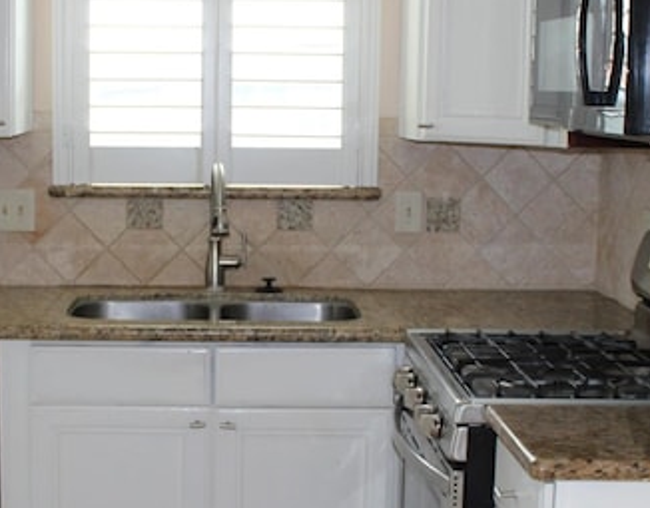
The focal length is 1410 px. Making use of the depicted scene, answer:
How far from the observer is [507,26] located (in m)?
3.49

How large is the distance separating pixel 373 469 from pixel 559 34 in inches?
45.4

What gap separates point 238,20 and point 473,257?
937mm

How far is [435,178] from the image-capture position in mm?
3986

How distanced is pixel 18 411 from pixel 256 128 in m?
1.06

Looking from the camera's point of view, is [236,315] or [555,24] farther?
[236,315]

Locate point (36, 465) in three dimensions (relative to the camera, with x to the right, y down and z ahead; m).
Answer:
(-0.70, 0.51, 3.42)

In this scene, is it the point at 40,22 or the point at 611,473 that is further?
the point at 40,22

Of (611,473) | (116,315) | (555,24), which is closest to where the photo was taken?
(611,473)

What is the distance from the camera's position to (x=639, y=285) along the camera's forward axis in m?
3.32

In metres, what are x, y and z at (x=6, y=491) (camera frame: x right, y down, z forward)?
(-0.77, 0.57, 3.41)

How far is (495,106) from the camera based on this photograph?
353 cm

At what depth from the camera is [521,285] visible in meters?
4.02

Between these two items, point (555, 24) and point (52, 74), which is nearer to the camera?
point (555, 24)

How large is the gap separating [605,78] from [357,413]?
1.15 meters

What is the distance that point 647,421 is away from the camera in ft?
8.36

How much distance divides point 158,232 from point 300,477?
35.2 inches

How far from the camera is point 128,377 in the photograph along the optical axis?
340 cm

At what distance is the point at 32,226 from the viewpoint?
3938 mm

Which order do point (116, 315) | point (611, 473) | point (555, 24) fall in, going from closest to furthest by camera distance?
1. point (611, 473)
2. point (555, 24)
3. point (116, 315)

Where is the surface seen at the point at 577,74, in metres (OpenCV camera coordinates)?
(0.50, -0.36, 2.82)

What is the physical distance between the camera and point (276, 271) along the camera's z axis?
13.1 ft

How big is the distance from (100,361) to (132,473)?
0.29 m
